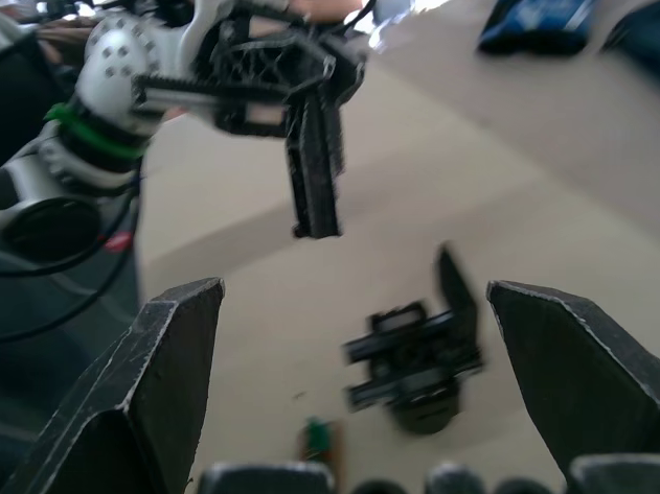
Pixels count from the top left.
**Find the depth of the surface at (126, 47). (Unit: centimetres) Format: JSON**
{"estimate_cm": 25}

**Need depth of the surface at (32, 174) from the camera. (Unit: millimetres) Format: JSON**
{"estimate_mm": 292}

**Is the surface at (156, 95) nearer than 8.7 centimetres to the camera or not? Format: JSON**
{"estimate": false}

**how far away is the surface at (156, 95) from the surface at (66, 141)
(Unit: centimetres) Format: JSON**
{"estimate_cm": 13}

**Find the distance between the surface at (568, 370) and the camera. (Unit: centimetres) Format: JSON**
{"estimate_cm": 7}

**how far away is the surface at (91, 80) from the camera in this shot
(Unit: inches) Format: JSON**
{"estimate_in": 10}

